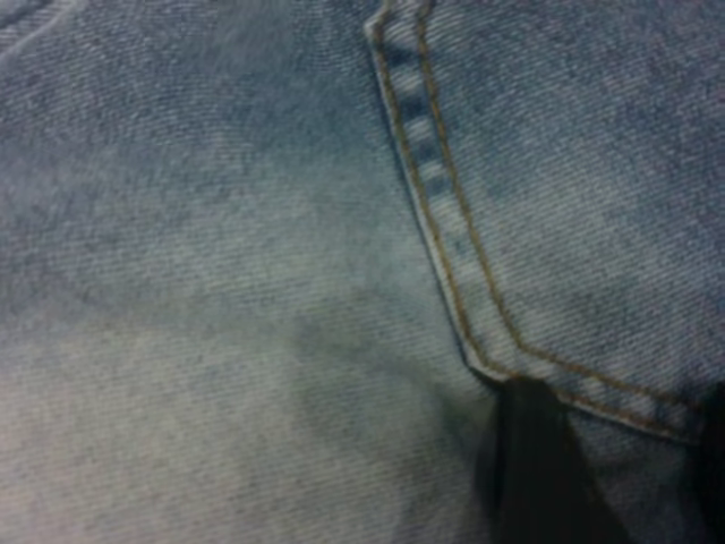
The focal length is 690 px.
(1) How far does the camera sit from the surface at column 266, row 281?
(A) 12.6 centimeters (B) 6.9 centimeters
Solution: (A)
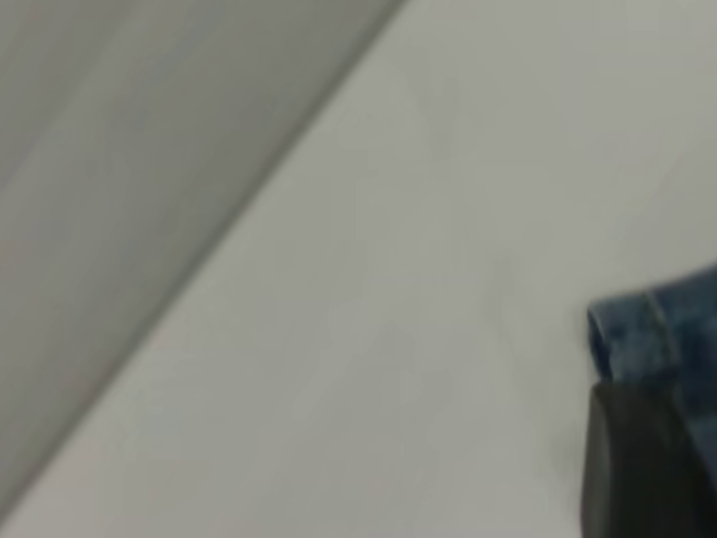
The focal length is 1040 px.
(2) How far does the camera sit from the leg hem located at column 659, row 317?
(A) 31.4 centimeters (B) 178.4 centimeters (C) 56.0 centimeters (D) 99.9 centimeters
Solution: (A)
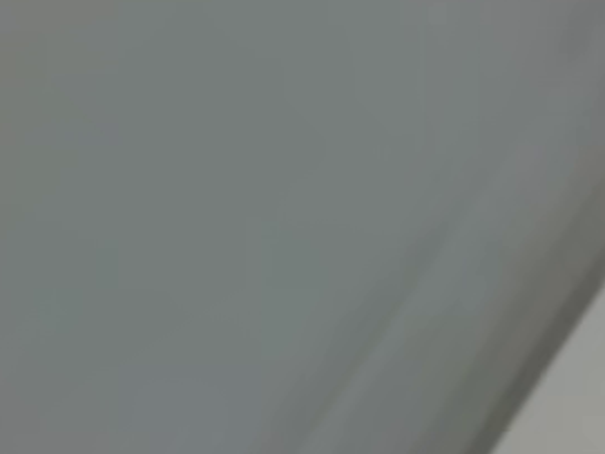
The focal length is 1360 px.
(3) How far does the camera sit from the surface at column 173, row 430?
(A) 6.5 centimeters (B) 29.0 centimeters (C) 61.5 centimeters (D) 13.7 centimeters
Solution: (C)
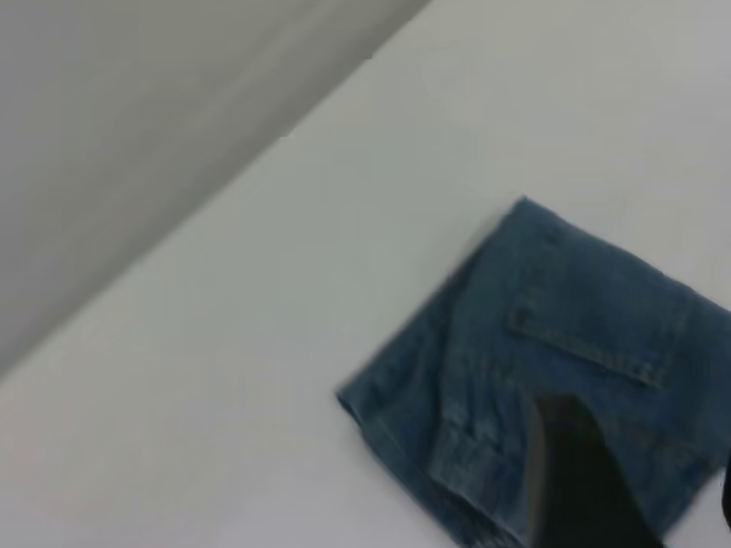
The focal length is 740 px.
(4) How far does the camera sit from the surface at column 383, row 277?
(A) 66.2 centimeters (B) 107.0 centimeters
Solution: (A)
